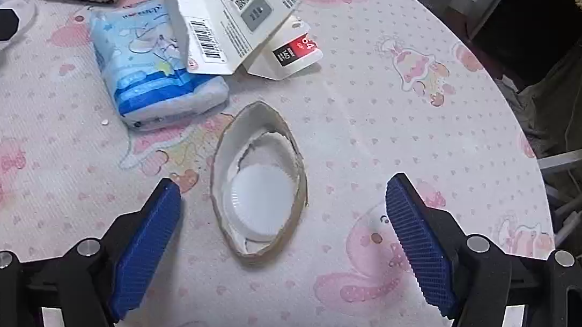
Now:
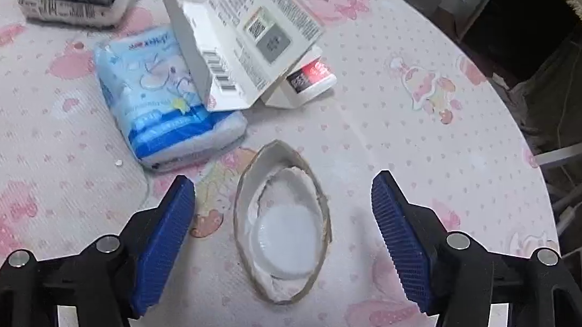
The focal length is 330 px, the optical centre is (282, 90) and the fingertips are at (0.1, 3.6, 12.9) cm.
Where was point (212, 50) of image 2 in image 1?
[200, 21]
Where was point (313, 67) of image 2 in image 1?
[300, 42]
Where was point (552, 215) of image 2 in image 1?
[547, 209]
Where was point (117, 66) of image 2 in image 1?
[109, 32]
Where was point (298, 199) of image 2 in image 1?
[276, 162]
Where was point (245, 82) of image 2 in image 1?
[229, 50]
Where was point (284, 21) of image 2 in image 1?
out of view
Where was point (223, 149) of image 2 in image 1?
[204, 114]
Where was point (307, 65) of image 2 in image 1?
[294, 40]
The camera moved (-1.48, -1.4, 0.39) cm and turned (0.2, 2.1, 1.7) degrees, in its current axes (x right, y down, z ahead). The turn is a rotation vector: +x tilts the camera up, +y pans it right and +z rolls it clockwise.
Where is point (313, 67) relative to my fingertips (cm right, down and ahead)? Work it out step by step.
Match in image 1: (300, 42)
Lens distortion: small
Without the rotation = (300, 42) rotated by (-0.2, -2.1, -1.7) degrees = (286, 43)
Disparity in x = 286 - 313 = -27 px
Pixels from centre = 286 - 282 = 4 px
Depth = (focal length * move right - pixels from centre * move ahead) / disparity = (330 * (-1.48) - 4 * 0.39) / (-27) = (-488.4 - 1.56) / (-27) = -489.96 / (-27) = 18.1 cm
Right of the camera = (x - centre x) * depth / focal length = (313 - 282) * 18.1 / 330 = 1.7 cm
Down from the camera = (y - centre y) * depth / focal length = (67 - 90) * 18.1 / 330 = -1.3 cm
Offset = (right, down, depth) - fingertips = (1.7, -1.3, 18.1) - (0.1, 3.6, 12.9) = (1.6, -4.9, 5.2) cm
Between the fingers? no
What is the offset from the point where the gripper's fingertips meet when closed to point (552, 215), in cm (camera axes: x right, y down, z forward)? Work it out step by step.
Match in image 1: (547, 209)
Lens distortion: too large to triangulate
Depth ~ 16.8 cm
Right of the camera ~ 19.8 cm
Down from the camera ~ 9.2 cm
Offset = (right, down, depth) - fingertips = (19.8, 9.2, 16.8) - (0.1, 3.6, 12.9) = (19.7, 5.6, 3.9) cm
Between the fingers? no
